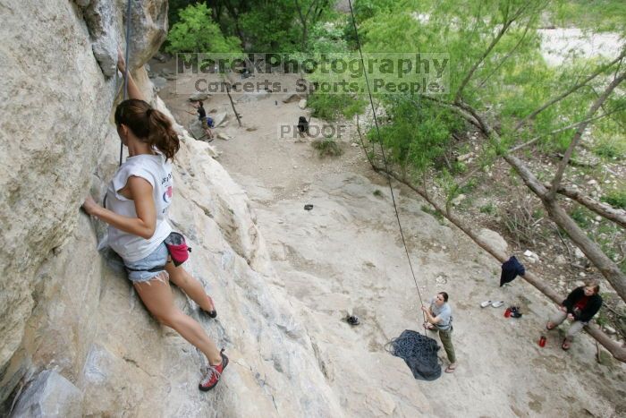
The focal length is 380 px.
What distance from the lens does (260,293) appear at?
4.45m

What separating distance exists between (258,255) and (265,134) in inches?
330

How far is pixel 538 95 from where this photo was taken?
28.0ft

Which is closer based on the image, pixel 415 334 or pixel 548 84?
pixel 415 334

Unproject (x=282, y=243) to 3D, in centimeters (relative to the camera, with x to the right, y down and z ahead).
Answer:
(-68, 75, 845)

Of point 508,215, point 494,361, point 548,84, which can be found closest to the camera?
point 494,361

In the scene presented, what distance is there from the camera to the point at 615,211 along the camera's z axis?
7168mm

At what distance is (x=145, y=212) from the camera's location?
2072mm

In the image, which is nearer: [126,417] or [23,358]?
[23,358]

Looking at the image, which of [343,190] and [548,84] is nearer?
[548,84]

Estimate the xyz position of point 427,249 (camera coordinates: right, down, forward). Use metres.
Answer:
(2.88, 1.02, 9.66)

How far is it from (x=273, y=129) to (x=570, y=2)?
9.23 m

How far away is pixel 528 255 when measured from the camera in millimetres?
9883

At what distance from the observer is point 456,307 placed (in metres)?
8.04

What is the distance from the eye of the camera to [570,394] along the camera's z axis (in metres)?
6.52

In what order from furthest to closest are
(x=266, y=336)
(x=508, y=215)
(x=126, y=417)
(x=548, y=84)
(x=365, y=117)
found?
1. (x=365, y=117)
2. (x=508, y=215)
3. (x=548, y=84)
4. (x=266, y=336)
5. (x=126, y=417)

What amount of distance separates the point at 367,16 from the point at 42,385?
55.1ft

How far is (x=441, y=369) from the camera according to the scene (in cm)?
648

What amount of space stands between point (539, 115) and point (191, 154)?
7.51 m

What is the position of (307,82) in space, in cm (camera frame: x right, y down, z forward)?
(-25, -539, 1638)

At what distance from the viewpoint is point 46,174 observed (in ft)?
5.47

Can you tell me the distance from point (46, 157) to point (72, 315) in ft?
2.74

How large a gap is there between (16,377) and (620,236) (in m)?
12.7
